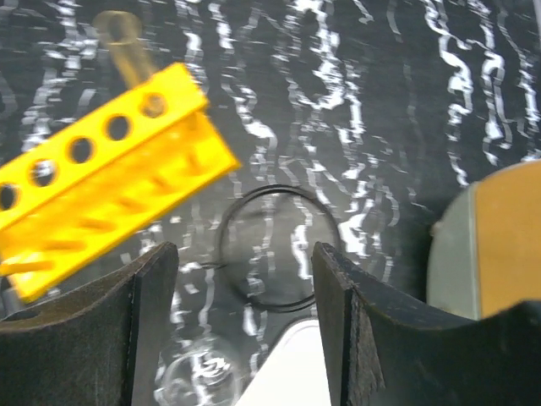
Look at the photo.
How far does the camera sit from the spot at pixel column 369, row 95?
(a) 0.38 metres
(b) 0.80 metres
(a)
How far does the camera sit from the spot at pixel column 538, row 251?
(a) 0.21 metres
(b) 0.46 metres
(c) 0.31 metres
(a)
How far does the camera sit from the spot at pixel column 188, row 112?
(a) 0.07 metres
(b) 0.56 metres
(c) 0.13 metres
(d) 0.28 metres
(d)
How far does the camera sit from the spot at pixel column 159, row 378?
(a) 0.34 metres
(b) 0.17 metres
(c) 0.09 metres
(a)
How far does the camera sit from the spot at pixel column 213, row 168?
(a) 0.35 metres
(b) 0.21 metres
(a)
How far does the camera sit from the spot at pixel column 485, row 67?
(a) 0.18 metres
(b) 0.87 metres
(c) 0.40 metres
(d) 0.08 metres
(c)
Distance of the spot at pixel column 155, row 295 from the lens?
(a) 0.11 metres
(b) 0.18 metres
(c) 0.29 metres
(a)
